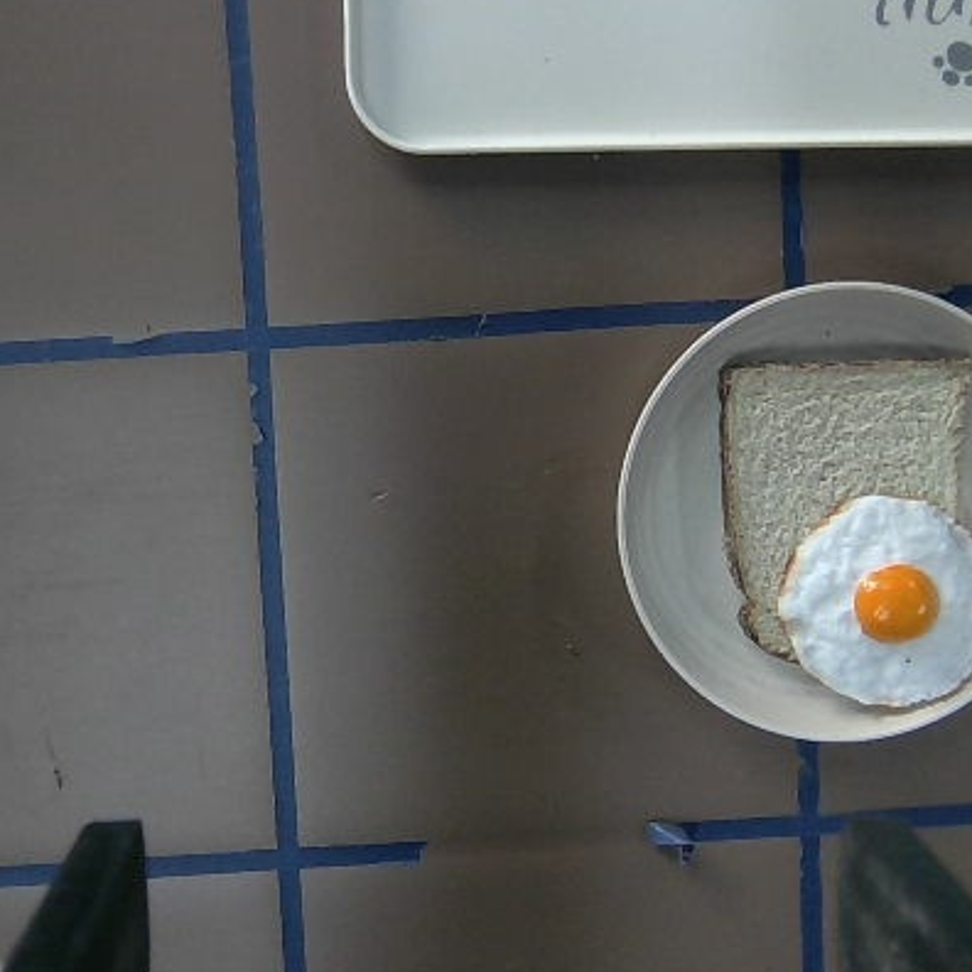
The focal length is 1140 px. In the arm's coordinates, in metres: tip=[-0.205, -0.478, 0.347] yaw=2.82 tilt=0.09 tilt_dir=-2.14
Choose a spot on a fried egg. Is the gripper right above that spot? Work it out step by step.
Fried egg: at (887, 597)
Going straight down, the gripper lands at: (412, 548)
Error right in the image ≈ 0.201 m
Error up in the image ≈ -0.022 m
Image right, in the arm's axes = (cos(yaw), sin(yaw)) = (cos(2.82), sin(2.82)) = (-0.949, 0.316)
Image up, in the arm's axes = (-sin(yaw), cos(yaw)) = (-0.316, -0.949)
Move = error right · image right + error up · image up = 0.201 · (-0.949, 0.316) + (-0.022) · (-0.316, -0.949) = (-0.184, 0.084) m
New position = tip + move = (-0.205, -0.478) + (-0.184, 0.084) = (-0.389, -0.394) m
Distance to move = √((-0.184)² + 0.084²) = 0.202 m
Lined up (within 0.02 m)? 0.202 ≥ 0.02, so no
